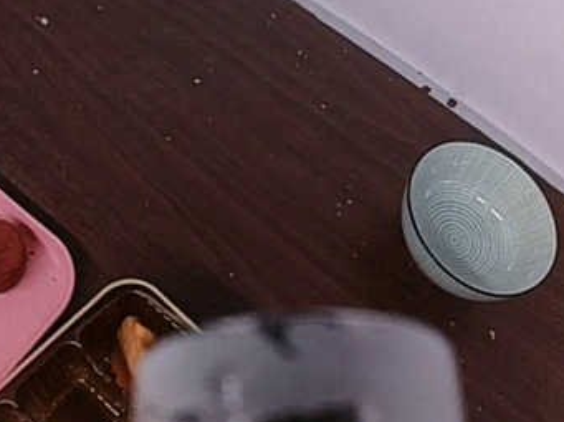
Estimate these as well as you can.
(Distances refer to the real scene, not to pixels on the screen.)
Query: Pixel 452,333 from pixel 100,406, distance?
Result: 225 mm
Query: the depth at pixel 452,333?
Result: 357 mm
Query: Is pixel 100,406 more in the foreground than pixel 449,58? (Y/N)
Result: Y
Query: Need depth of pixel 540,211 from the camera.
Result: 355 mm
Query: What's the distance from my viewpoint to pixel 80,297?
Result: 311 mm
